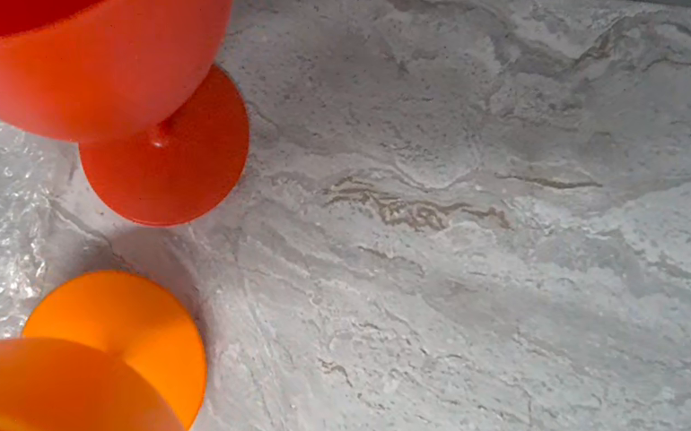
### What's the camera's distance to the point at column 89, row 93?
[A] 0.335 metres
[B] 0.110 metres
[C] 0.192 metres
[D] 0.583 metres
[B]

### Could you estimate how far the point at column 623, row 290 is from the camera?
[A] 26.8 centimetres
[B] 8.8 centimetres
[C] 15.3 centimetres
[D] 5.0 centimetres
[A]

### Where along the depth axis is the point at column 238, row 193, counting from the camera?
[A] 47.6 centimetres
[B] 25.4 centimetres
[B]

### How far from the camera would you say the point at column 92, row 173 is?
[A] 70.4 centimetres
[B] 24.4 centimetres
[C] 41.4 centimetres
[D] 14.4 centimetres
[B]

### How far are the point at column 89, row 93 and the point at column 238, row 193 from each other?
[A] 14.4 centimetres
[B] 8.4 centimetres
[A]

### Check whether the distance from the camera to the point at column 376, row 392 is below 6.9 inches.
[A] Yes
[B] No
[B]

